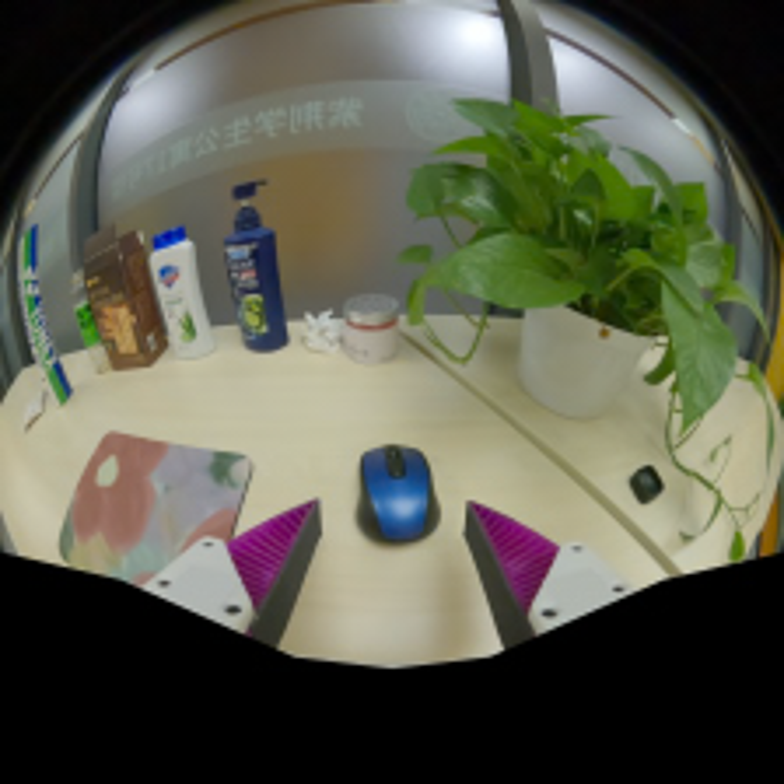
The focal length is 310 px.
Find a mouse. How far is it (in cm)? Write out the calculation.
Pixel: (397, 502)
Opposite edges: (362, 493), (432, 493)
Size in the image = 432 − 362 = 70 px
Actual size ≈ 5.0 cm
Distance from the camera = focal length × actual size / size in the image = 310 × 5.0 / 70 = 22.1 cm
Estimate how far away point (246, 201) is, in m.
0.292
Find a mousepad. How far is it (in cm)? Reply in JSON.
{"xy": [148, 519], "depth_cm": 19.3}
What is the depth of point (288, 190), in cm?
43.1
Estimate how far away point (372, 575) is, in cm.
19.0
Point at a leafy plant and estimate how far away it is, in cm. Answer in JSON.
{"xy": [554, 222], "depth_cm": 24.0}
